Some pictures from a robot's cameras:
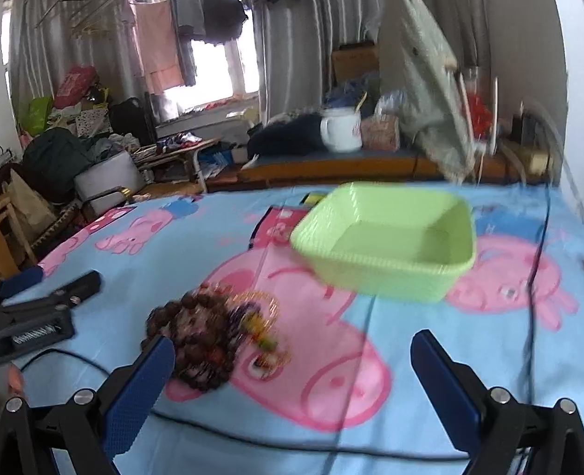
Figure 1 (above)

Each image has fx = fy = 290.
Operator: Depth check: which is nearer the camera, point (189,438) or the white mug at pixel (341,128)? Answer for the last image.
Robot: Point (189,438), I think.
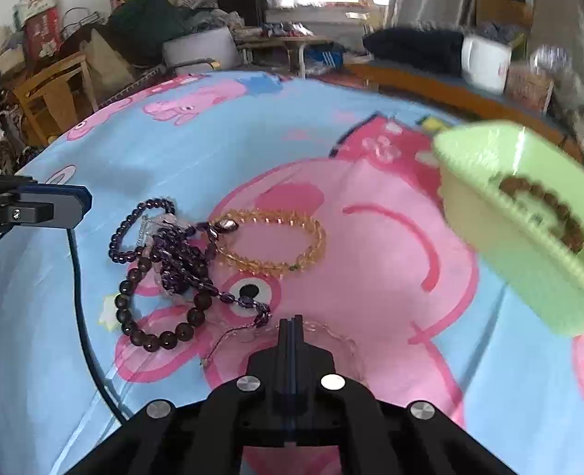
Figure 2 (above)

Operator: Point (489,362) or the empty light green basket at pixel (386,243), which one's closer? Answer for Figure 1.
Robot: Pretty sure it's point (489,362).
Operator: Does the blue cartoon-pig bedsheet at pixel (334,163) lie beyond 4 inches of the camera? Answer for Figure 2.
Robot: Yes.
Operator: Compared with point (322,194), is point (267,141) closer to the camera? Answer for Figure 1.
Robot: No.
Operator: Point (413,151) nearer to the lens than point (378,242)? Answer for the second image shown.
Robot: No.
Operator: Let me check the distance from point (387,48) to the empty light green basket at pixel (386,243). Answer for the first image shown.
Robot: approx 24.0 inches
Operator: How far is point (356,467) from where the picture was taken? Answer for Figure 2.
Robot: Approximately 1.8 inches.
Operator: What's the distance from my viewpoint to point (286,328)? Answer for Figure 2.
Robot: Around 4.1 inches.
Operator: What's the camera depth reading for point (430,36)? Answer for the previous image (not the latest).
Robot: Estimated at 14.7 inches.
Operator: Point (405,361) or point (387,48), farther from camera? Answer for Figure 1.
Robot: Point (387,48), by depth.
